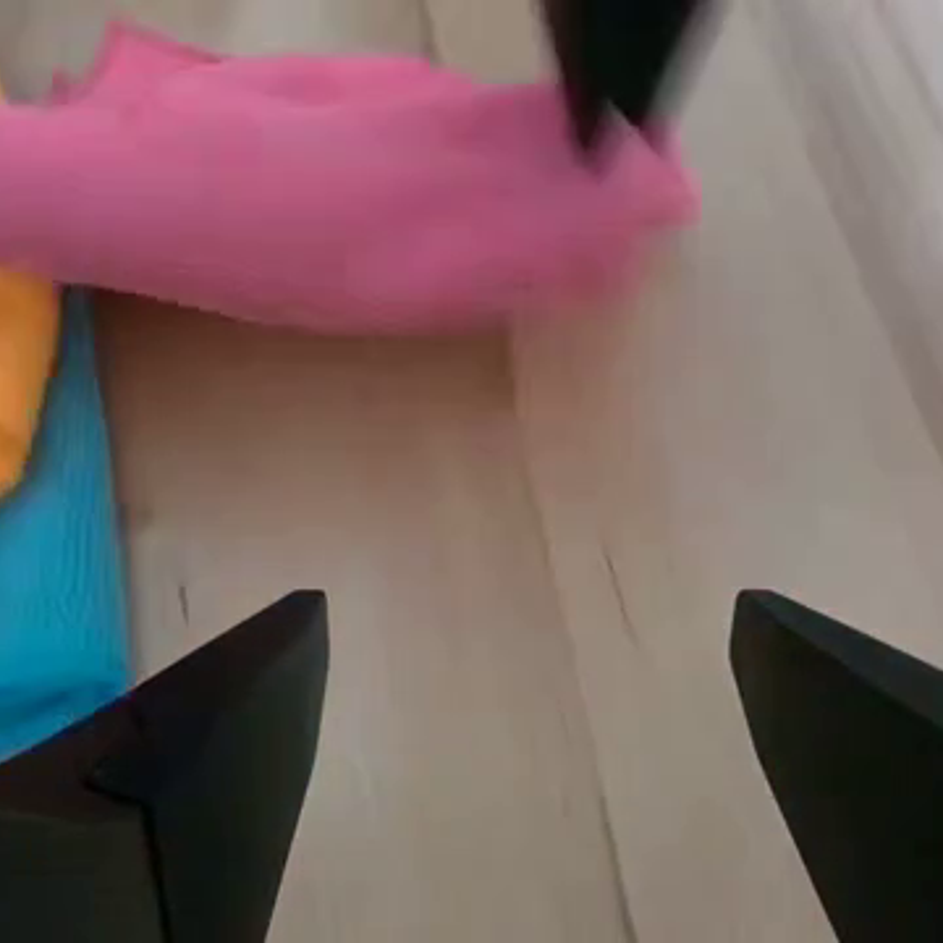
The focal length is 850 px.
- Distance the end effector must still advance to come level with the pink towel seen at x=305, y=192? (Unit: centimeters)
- 7.9 centimeters
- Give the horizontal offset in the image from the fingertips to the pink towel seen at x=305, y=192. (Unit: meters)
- left 0.044 meters
